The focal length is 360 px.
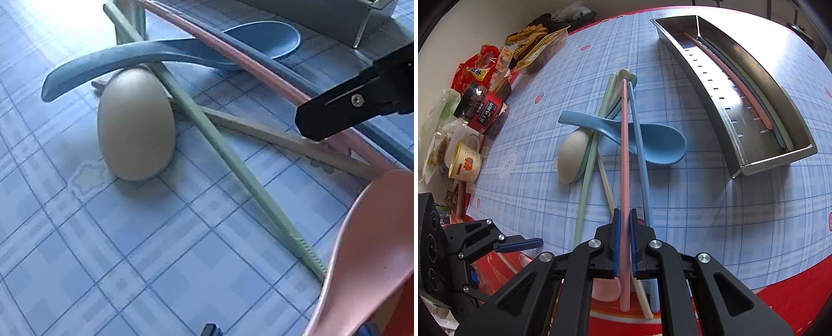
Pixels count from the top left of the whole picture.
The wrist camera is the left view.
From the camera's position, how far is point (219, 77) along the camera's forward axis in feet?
0.677

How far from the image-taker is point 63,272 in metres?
0.141

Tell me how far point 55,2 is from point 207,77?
0.658 feet

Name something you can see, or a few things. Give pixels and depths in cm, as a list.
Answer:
- blue plaid mat [2, 251]: 14.8 cm
- pink spoon [373, 246]: 12.0 cm

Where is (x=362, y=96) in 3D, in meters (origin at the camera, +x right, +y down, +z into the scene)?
(0.057, -0.029, 0.127)

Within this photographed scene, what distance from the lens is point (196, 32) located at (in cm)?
19.5

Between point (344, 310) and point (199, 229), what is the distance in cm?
6.8

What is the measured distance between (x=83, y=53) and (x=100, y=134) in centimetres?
10.3

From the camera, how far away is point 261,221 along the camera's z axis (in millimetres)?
150

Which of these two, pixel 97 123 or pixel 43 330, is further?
pixel 97 123

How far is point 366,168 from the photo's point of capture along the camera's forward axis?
15.9 centimetres

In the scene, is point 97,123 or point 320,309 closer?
point 320,309

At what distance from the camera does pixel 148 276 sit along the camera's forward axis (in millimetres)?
138

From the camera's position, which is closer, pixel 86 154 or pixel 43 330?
pixel 43 330

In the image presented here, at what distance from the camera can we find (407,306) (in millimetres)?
123

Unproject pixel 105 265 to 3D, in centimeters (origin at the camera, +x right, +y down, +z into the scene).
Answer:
(-4.4, 3.8, 14.2)

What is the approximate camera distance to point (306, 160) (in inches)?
6.64

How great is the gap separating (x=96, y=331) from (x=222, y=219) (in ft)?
0.229
